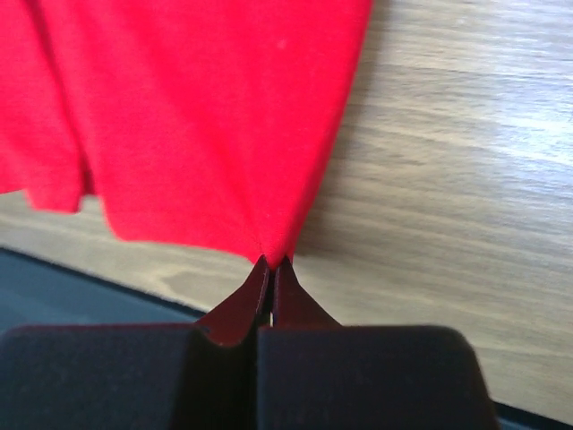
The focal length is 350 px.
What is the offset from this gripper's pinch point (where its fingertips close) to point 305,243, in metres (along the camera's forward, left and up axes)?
(0.010, -0.014, 0.008)

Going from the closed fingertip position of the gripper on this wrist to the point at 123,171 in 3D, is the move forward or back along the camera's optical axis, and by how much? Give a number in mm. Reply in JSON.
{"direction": "forward", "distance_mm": 21}

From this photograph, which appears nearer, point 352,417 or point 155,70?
point 352,417

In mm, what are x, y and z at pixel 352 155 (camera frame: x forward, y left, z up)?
(131, -24, 23)

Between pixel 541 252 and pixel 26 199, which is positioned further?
pixel 26 199

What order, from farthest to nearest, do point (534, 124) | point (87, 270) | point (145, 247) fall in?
point (87, 270)
point (145, 247)
point (534, 124)

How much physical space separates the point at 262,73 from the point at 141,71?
0.054 m

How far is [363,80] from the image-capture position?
11.7 centimetres

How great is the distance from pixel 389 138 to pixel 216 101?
6.8 centimetres

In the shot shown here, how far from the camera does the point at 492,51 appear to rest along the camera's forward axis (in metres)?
0.101

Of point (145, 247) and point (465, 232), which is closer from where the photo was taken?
point (465, 232)

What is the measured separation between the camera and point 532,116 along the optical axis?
0.106 metres

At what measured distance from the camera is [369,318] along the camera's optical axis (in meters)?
0.168

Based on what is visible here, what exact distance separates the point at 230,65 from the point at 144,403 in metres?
0.123

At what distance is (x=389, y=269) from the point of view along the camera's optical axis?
151mm

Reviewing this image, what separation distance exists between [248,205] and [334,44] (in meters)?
0.072

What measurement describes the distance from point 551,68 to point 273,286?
0.336 ft

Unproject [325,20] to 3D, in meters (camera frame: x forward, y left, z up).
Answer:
(0.108, -0.011, 0.061)

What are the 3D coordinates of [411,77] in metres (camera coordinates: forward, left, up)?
(0.112, -0.039, 0.045)

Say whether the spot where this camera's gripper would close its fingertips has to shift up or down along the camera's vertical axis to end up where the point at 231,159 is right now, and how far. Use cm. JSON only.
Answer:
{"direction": "up", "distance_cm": 4.4}

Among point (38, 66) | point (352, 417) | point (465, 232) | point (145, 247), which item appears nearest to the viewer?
point (352, 417)

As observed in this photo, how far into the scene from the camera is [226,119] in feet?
0.461

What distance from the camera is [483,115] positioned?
4.34 inches

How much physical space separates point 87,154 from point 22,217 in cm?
9.5

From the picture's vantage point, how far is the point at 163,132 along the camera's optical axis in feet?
0.501

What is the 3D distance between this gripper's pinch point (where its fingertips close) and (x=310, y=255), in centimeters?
2.0

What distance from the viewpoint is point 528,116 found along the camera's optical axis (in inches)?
4.19
